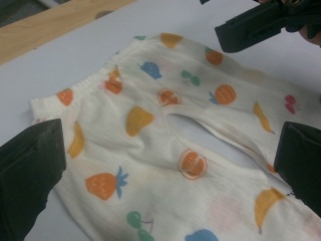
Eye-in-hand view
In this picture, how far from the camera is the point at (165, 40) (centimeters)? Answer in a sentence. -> The point at (165, 40) appears at a camera distance of 32.0 cm.
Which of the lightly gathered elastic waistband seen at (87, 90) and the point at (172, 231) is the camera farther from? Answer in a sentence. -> In this photo, of the lightly gathered elastic waistband seen at (87, 90) and the point at (172, 231), the more distant one is the lightly gathered elastic waistband seen at (87, 90).
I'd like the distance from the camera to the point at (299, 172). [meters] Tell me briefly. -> The point at (299, 172) sits 0.077 m from the camera.
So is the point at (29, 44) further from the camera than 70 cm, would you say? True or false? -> false
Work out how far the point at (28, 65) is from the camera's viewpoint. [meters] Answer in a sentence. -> In camera coordinates, the point at (28, 65) has a depth of 0.249 m.
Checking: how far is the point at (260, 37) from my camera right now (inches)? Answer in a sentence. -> Along the camera's viewing axis, the point at (260, 37) is 6.1 in out.
